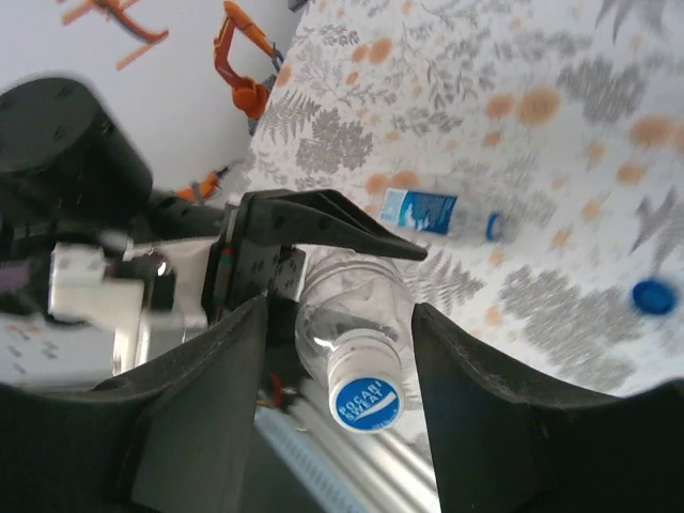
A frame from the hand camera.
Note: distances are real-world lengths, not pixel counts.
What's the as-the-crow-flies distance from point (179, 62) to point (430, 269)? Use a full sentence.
As the crow flies, point (179, 62) to point (430, 269) is 55.6 centimeters.

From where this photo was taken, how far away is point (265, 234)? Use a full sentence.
Point (265, 234) has a depth from the camera of 20.0 centimeters.

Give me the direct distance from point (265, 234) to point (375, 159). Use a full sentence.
Between point (265, 234) and point (375, 159), the distance is 39.0 centimeters.

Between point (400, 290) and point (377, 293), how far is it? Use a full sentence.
The Euclidean distance from point (377, 293) to point (400, 290) measures 1.7 centimeters.

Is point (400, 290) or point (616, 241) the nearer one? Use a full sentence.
Checking point (400, 290) against point (616, 241), the one with less depth is point (400, 290).

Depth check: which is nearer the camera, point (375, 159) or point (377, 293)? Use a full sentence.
Looking at point (375, 159) and point (377, 293), what sits nearer the lens is point (377, 293).

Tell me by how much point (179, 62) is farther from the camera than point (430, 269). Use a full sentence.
Depth-wise, point (179, 62) exceeds point (430, 269) by 22.7 centimeters.

